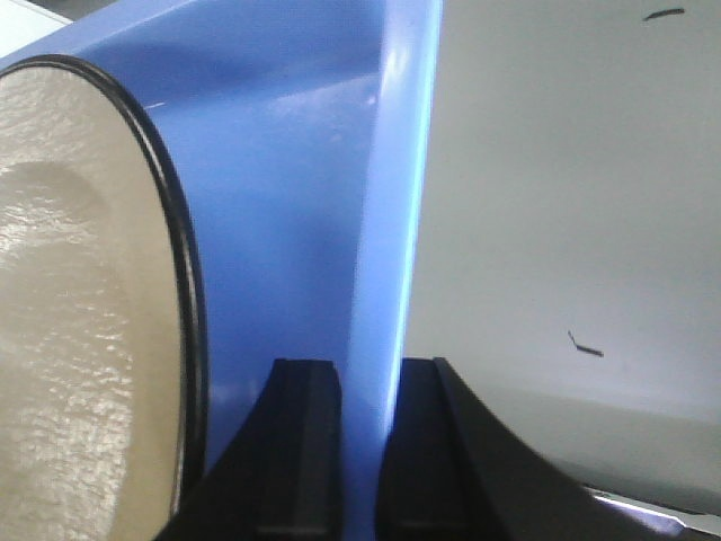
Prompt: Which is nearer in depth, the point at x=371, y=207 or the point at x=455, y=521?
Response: The point at x=455, y=521

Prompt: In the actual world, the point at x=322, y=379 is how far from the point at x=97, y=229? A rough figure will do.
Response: ~7 centimetres

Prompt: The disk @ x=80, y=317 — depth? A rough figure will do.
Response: ~14 centimetres

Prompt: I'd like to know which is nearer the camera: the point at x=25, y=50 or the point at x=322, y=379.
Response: The point at x=322, y=379

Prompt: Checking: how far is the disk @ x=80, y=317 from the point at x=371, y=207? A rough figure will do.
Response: ~8 centimetres

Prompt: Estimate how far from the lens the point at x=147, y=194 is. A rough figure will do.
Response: ~12 centimetres

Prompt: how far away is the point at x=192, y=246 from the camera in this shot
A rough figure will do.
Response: ~10 centimetres

